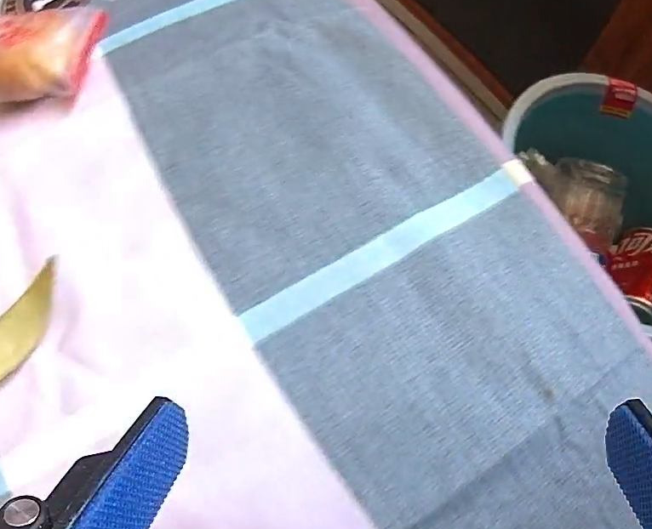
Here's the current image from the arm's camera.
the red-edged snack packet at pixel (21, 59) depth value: 24.7 cm
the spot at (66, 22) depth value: 26.7 cm
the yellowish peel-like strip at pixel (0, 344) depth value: 20.8 cm
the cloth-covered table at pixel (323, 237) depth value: 24.2 cm
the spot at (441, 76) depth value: 28.9 cm
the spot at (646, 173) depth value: 42.2 cm
